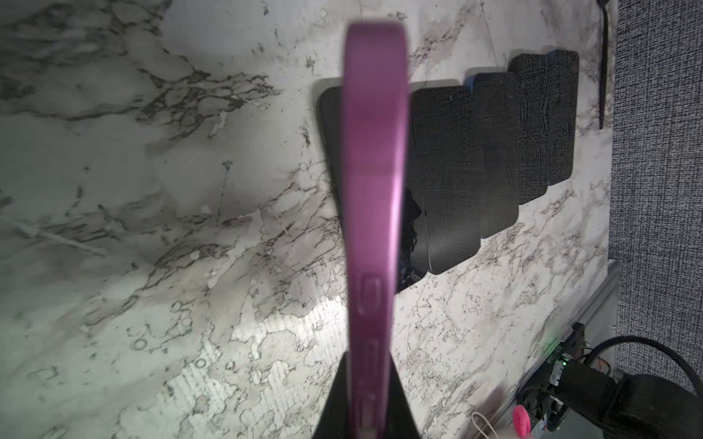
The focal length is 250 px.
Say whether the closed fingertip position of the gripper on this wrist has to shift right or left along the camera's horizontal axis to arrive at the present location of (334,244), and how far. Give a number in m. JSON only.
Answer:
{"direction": "left", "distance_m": 0.019}

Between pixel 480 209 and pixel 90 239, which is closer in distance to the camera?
pixel 90 239

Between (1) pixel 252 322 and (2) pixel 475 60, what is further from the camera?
(2) pixel 475 60

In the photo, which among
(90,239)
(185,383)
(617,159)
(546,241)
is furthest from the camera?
(617,159)

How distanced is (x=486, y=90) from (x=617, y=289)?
1.939ft

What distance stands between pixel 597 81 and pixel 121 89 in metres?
0.549

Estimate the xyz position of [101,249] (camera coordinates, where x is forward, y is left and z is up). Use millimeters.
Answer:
(112, 119, -10)

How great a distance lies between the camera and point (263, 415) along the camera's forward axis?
0.161 meters

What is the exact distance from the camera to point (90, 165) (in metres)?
0.108

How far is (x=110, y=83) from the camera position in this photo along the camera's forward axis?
10.8 centimetres

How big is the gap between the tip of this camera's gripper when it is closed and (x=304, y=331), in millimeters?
87

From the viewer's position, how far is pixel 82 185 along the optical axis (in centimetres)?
10.7

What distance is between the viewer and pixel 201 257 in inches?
5.25

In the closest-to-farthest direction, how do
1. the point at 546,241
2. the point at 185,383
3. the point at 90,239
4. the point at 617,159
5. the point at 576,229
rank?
the point at 90,239
the point at 185,383
the point at 546,241
the point at 576,229
the point at 617,159

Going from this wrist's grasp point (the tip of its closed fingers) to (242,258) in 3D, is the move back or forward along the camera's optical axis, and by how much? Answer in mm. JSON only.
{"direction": "forward", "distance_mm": 50}

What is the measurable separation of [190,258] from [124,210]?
0.112ft

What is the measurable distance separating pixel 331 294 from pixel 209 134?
0.389 ft

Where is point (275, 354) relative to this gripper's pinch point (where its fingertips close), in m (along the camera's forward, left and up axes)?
(0.066, 0.056, -0.028)

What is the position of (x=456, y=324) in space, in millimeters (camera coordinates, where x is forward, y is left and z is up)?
(257, -99, -97)

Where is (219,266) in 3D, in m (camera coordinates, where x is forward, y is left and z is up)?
(0.138, 0.081, -0.022)

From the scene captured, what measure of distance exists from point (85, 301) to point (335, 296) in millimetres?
128

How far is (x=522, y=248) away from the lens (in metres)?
0.310

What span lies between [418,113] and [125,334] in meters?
0.218

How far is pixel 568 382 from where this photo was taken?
35.7 cm

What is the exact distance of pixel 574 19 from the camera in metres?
0.311

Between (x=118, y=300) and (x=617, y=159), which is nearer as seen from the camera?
(x=118, y=300)

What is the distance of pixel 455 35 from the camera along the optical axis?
0.695 ft
